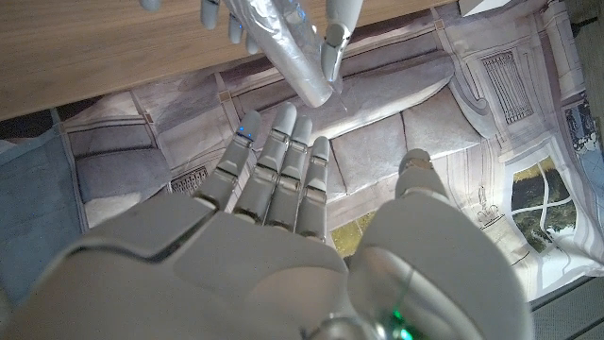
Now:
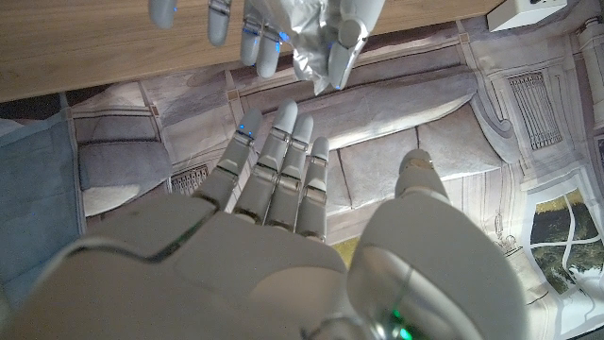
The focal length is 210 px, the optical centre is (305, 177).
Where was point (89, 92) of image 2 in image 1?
[80, 105]
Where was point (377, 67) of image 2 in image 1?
[360, 58]
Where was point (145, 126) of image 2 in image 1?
[141, 134]
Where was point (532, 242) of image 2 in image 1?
[513, 209]
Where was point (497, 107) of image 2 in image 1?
[473, 87]
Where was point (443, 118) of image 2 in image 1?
[425, 102]
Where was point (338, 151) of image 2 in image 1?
[330, 141]
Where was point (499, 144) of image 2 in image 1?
[477, 121]
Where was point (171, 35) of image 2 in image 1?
[161, 43]
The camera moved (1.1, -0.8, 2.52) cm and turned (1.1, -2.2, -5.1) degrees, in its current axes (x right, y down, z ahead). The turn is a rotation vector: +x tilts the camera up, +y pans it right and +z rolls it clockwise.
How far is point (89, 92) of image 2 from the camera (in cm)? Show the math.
Match in image 1: (80, 105)
Lens distortion: small, but non-square pixels can throw off triangulation
Depth by eye ≈ 46.4 cm
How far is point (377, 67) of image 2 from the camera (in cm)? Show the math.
Match in image 1: (360, 58)
Lens distortion: small, but non-square pixels can throw off triangulation
Depth by eye ≈ 51.2 cm
